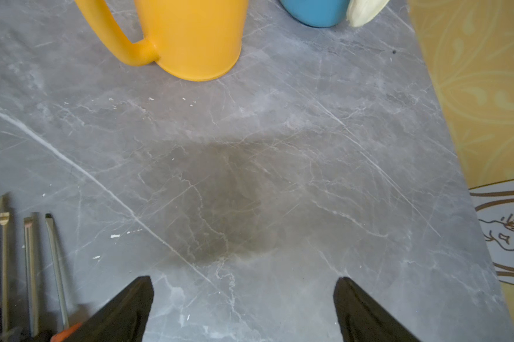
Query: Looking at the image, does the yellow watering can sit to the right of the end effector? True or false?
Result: False.
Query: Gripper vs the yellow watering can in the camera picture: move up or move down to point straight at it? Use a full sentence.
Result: In the wrist camera image, pointing straight at the yellow watering can requires the gripper to move up.
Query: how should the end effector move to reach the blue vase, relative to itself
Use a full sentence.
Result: To touch the blue vase, the robot must shift its gripper 9.1 cm right, 14.1 cm up and 21.1 cm forward.
